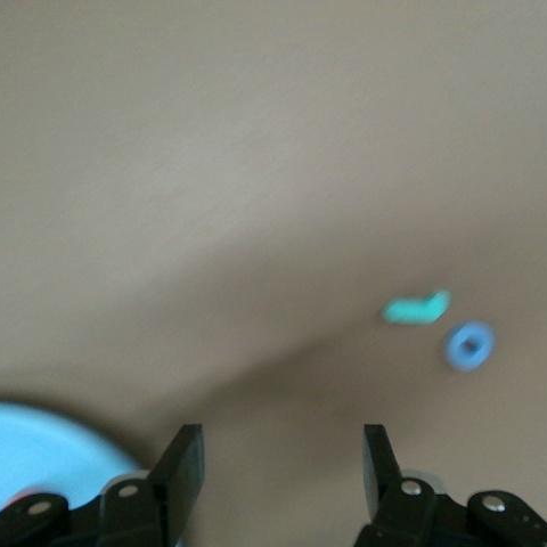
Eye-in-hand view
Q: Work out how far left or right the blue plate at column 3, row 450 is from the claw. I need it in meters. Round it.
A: Left 0.15 m
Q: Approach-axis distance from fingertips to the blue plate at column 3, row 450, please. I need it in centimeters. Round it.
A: Around 6 cm
